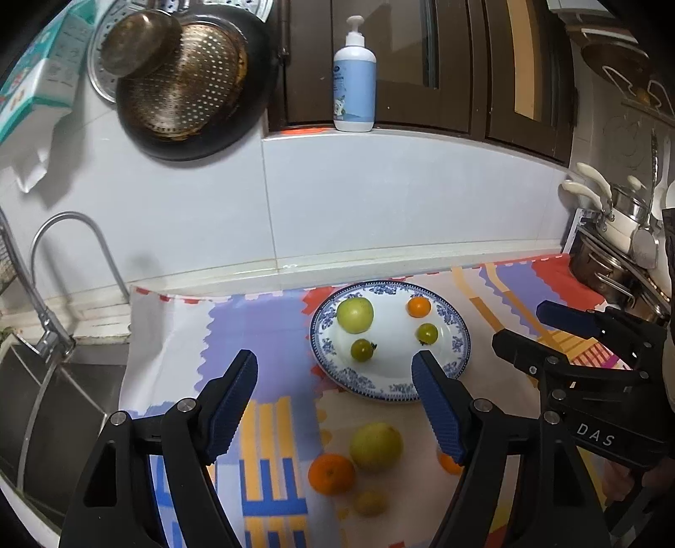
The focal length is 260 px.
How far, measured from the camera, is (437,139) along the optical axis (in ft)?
1.074

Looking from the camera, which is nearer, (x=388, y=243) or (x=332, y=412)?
(x=332, y=412)

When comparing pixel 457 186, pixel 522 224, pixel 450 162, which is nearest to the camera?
pixel 450 162

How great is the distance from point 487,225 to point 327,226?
31.5 cm

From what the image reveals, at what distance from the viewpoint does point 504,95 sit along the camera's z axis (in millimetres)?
329

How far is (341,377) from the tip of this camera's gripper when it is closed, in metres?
0.164

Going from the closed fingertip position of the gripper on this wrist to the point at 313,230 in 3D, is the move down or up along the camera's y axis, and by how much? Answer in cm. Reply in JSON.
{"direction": "up", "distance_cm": 11.9}

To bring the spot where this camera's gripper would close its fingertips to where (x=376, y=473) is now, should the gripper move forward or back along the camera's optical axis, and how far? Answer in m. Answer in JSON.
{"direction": "forward", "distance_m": 0.068}

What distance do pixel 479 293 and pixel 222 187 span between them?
0.454 m

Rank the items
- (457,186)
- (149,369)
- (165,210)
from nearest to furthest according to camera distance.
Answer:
(149,369), (165,210), (457,186)

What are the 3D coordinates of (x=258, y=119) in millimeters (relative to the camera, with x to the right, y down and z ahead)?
(-96, -212, 269)

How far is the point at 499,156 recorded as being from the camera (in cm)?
34.9

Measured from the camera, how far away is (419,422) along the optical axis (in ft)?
0.788

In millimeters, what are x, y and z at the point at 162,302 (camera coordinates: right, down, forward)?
(-271, 25, 342)

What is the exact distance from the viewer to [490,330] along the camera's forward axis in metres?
0.343

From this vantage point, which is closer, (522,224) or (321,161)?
(321,161)

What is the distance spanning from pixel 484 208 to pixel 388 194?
0.660 ft

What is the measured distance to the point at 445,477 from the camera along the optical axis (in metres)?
0.185

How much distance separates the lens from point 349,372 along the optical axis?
290mm

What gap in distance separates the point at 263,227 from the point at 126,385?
309mm

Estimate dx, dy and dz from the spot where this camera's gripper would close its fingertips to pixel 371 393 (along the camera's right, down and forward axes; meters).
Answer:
(0.040, 0.081, 0.132)

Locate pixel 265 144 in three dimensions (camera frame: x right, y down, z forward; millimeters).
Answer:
(-90, -186, 296)

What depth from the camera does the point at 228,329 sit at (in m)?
0.359

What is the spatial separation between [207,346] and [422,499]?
0.329 meters

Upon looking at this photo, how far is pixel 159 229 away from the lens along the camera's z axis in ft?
1.073

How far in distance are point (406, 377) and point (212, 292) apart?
321 millimetres
